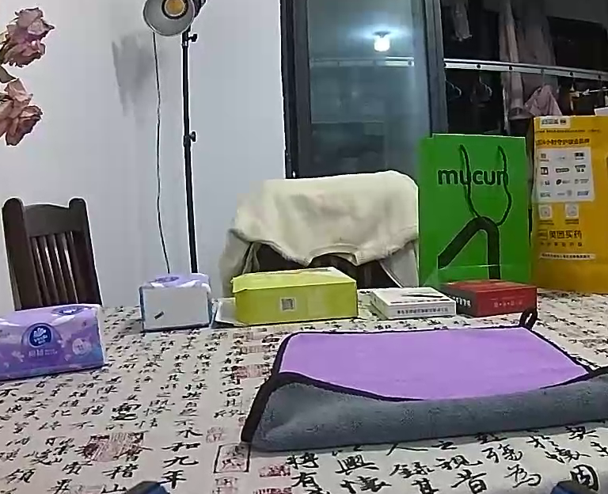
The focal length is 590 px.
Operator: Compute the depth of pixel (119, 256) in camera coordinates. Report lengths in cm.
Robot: 190 centimetres
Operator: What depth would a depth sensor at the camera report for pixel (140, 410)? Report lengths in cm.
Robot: 47 centimetres
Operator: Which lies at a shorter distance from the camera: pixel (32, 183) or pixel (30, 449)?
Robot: Pixel (30, 449)
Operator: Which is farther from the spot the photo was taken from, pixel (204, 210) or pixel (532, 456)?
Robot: Pixel (204, 210)
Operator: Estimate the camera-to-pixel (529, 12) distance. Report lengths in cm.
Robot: 327 centimetres
